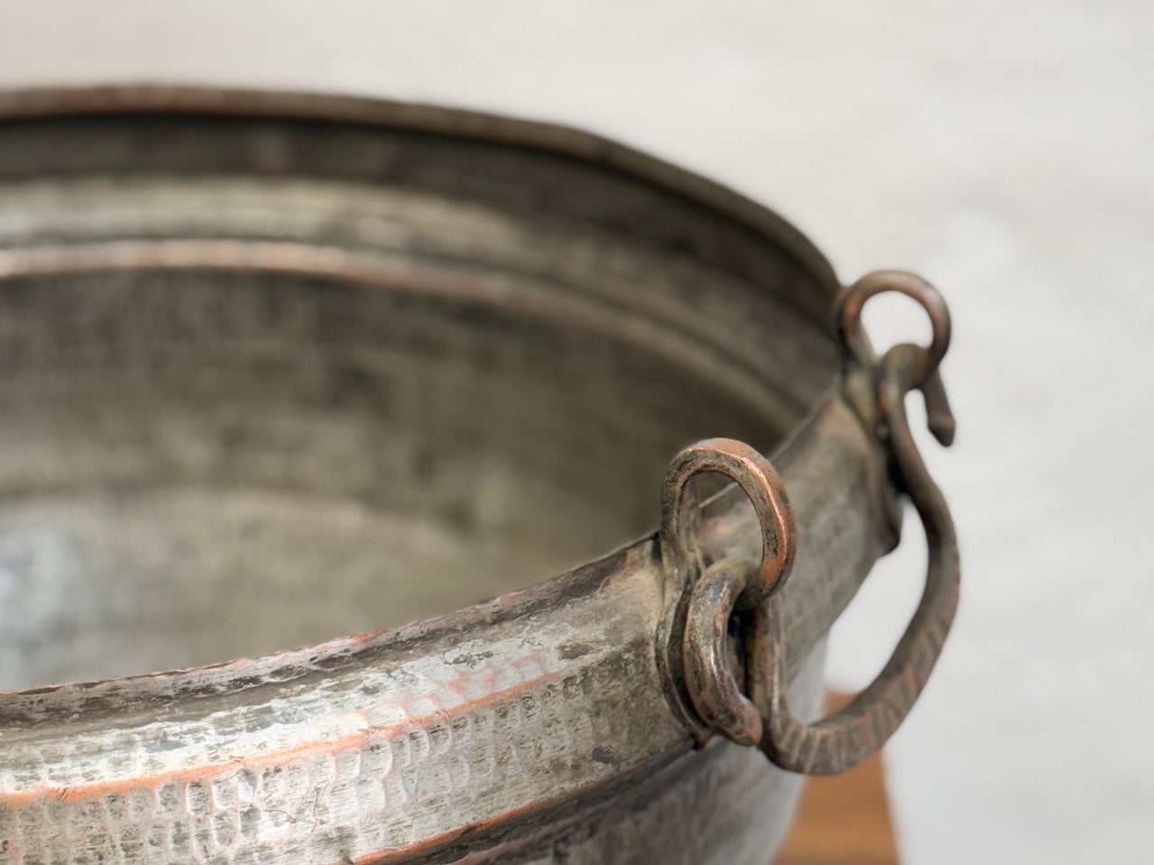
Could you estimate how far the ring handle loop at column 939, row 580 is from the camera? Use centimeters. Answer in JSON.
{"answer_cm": 64.4}

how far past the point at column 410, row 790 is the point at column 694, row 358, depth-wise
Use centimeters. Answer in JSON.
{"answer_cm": 27.7}

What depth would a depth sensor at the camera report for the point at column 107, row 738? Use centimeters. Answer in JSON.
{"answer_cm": 52.9}

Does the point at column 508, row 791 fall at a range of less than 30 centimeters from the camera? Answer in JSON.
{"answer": false}

